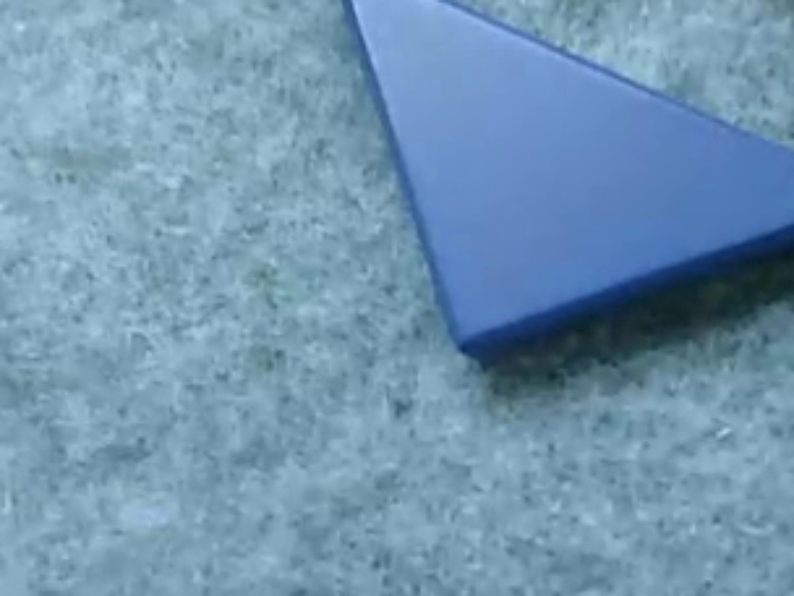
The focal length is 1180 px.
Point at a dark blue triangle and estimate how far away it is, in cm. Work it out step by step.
Pixel: (578, 168)
Opposite edges: (480, 359), (608, 70)
Size in pixels = sqrt((608 - 480)^2 + (359 - 70)^2) = 316 px
Actual size: about 3.3 cm
Depth = focal length * actual size / size in pixels = 1180 * 3.3 / 316 = 12.3 cm
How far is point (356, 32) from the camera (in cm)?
12.9
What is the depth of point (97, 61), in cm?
14.2
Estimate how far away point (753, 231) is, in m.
0.122
